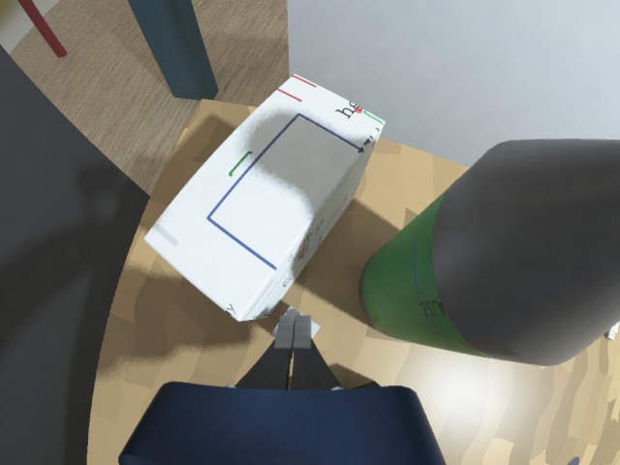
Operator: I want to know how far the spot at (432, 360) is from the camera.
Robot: It's about 17.2 centimeters away.
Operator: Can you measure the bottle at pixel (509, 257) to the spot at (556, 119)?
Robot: Estimated: 56.9 centimeters.
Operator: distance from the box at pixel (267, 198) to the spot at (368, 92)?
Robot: Somewhere around 49.6 centimeters.
